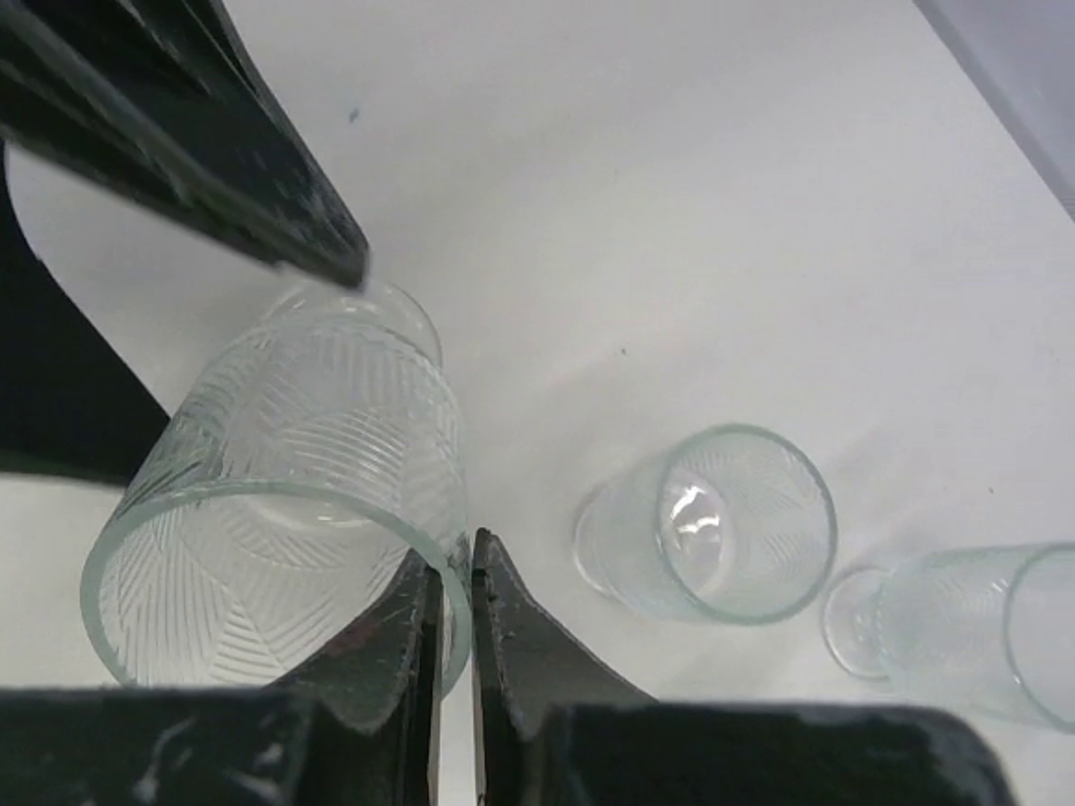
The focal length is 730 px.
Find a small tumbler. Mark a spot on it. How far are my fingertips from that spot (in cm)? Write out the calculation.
Where the fingertips would meet: at (462, 550), depth ≈ 14.9 cm
Small tumbler: at (717, 530), depth ≈ 35.8 cm
Forward = object depth − fingertip depth = 35.8 − 14.9 = 20.9 cm
Right of the fingertips ≈ 12.0 cm
Down from the fingertips ≈ 1.8 cm
Total distance = √(forward² + right² + down²) = √(20.9² + 12.0² + 1.8²) = 24.2 cm
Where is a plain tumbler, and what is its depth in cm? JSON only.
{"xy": [970, 630], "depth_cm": 26.3}
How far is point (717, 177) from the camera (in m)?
0.395
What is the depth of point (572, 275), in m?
0.370
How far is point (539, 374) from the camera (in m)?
0.357
